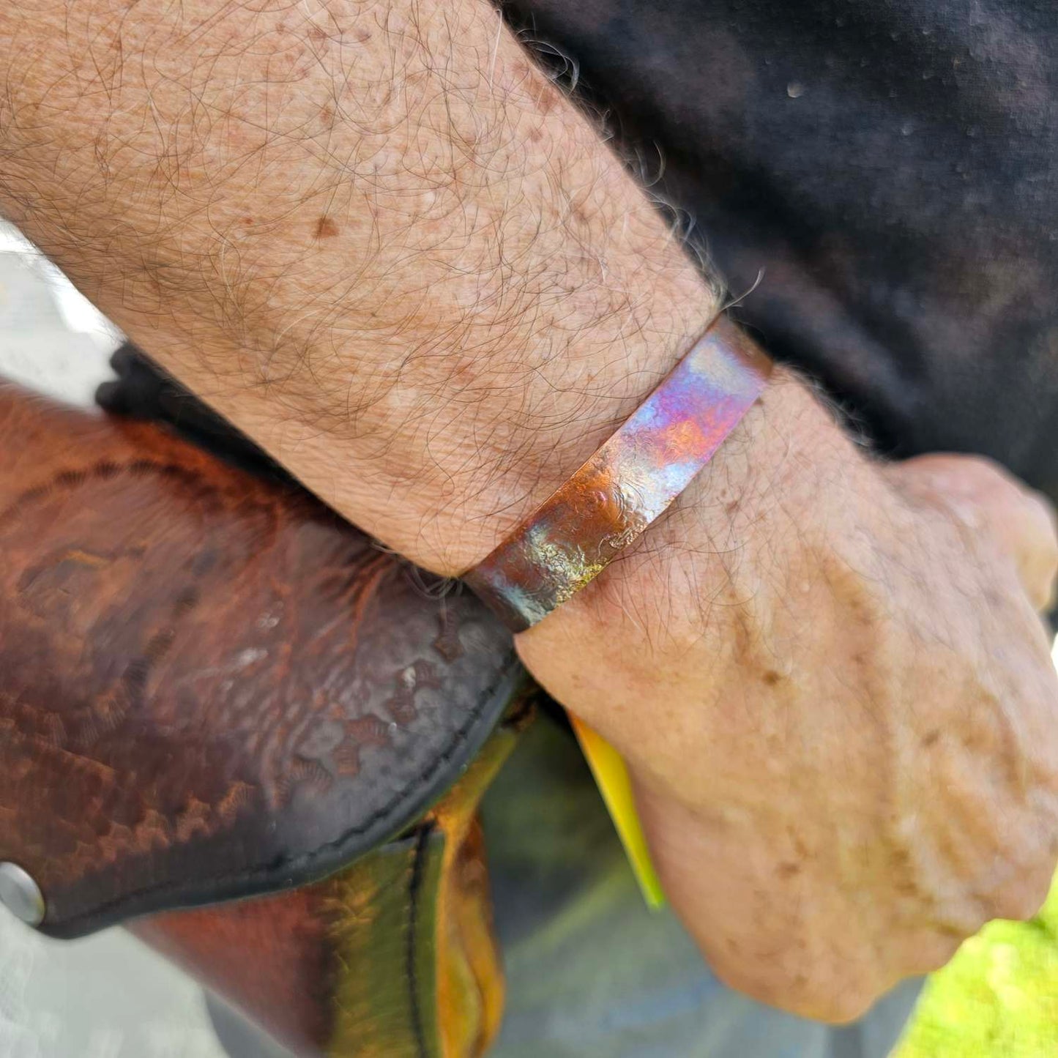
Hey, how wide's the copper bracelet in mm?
I'd estimate 15 mm.
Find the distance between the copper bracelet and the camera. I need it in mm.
241 mm, roughly.
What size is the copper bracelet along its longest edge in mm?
It comes to about 65 mm.
